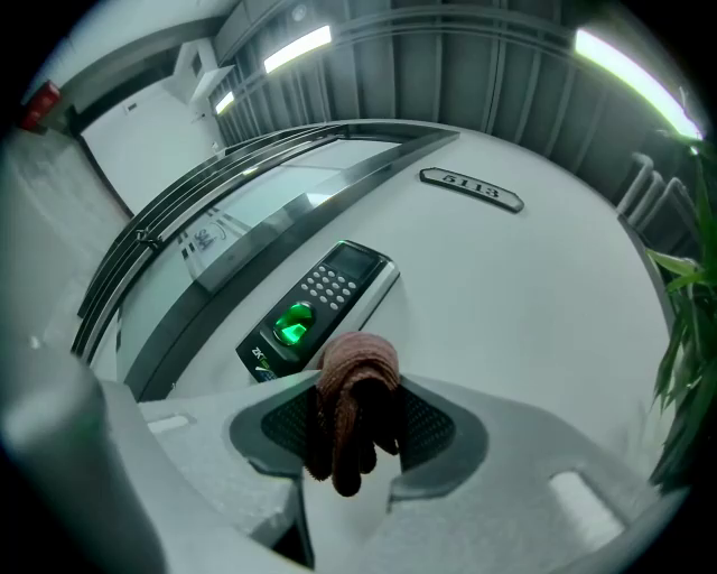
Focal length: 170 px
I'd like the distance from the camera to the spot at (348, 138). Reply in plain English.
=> It's 100.2 cm away.
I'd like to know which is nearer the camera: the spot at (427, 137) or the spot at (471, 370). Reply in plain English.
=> Closer: the spot at (471, 370)
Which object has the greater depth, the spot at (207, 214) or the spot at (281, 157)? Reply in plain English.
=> The spot at (281, 157), it's more distant.
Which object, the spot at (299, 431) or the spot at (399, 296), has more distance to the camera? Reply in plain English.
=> That would be the spot at (399, 296).
